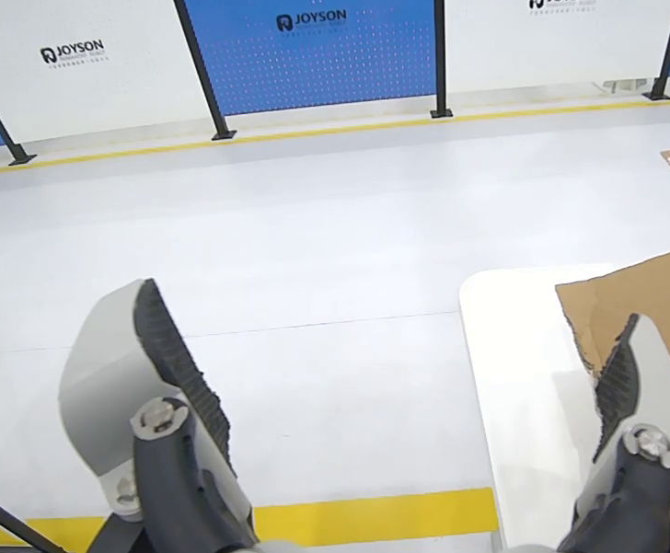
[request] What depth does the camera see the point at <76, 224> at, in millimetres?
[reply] 2190
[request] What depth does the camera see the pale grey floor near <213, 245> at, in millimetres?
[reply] 1880
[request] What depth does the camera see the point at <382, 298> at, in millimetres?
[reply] 1484
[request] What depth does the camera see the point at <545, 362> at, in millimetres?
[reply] 415
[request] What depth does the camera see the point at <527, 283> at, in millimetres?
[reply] 506
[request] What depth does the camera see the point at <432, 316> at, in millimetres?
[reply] 1380
